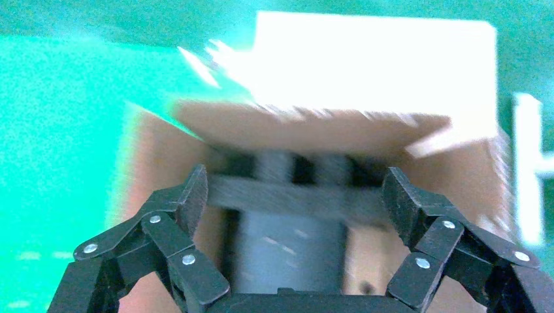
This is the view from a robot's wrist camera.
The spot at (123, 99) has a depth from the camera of 445 millimeters.
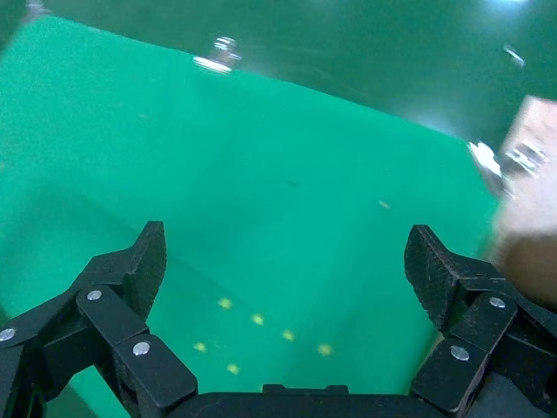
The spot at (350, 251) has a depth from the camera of 472 millimeters.
